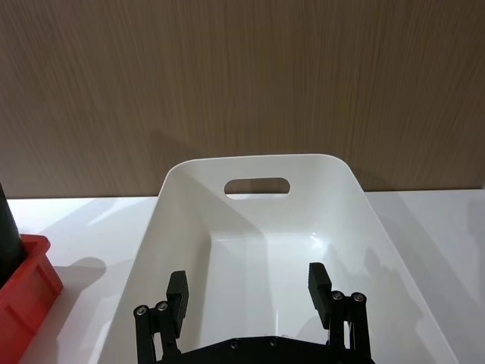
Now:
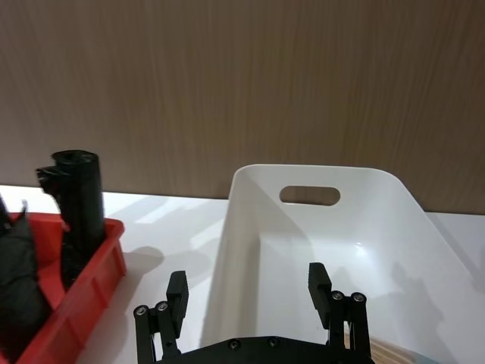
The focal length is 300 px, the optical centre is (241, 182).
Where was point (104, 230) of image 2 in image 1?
[22, 250]
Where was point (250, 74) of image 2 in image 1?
[182, 58]
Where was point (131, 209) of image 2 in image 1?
[75, 216]
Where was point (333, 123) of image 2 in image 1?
[280, 106]
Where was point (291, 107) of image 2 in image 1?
[232, 91]
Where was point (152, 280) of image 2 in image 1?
[92, 296]
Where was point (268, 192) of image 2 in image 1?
[211, 188]
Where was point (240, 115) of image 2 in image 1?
[179, 105]
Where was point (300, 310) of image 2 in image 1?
[249, 315]
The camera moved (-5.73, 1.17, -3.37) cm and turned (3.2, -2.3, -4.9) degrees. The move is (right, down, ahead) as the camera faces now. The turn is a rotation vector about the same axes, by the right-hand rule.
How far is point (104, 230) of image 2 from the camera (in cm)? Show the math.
Same point in image 1: (22, 250)
Lens distortion: small
Corrected for the turn = (22, 250) rotated by (-3.2, 2.3, 4.9) degrees = (32, 247)
Disparity in x = 32 - 104 = -72 px
Pixels from centre = 32 - 241 = -209 px
Depth = (focal length · move right - pixels from centre · move ahead) / disparity = (300 · (-5.73) - (-209) · (-3.37)) / (-72) = (-1719 - 704.33) / (-72) = -2423.33 / (-72) = 33.7 cm
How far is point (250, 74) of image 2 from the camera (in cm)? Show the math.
Same point in image 1: (182, 58)
Lens distortion: small
Corrected for the turn = (182, 58) rotated by (-3.2, 2.3, 4.9) degrees = (205, 74)
Disparity in x = 205 - 250 = -45 px
Pixels from centre = 205 - 241 = -36 px
Depth = (focal length · move right - pixels from centre · move ahead) / disparity = (300 · (-5.73) - (-36) · (-3.37)) / (-45) = (-1719 - 121.32) / (-45) = -1840.32 / (-45) = 40.9 cm
